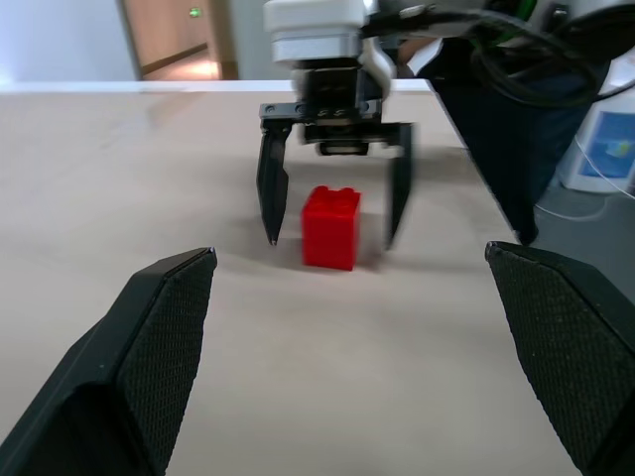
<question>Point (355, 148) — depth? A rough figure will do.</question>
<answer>Depth: 10 in.</answer>
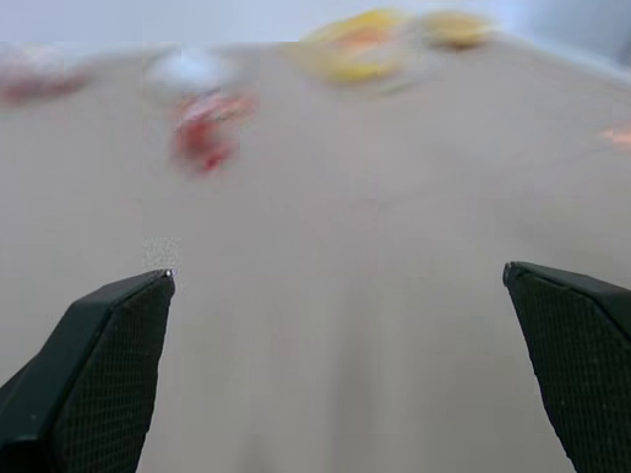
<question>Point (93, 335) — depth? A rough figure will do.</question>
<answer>Depth: 3 in.</answer>
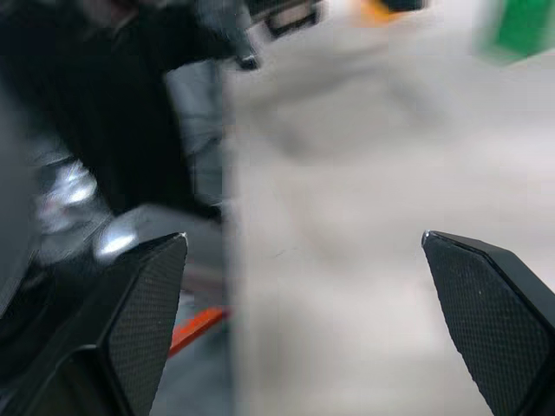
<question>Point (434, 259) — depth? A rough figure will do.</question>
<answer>Depth: 4 in.</answer>
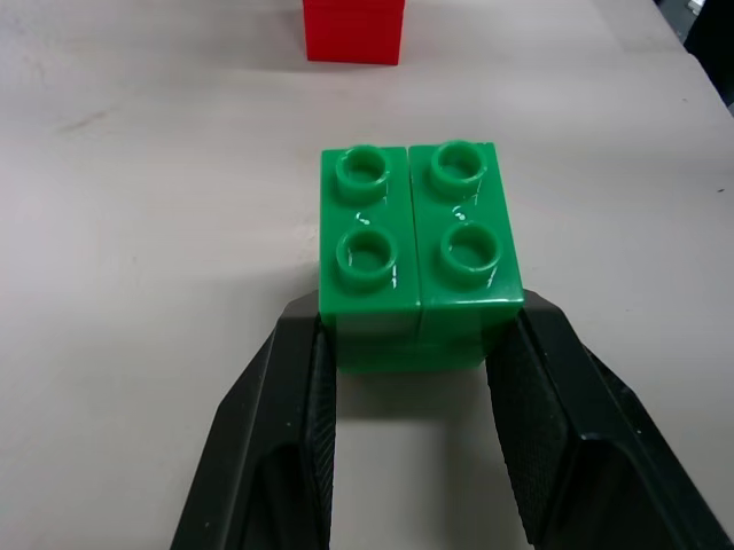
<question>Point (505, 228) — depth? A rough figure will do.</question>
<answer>Depth: 3 in.</answer>
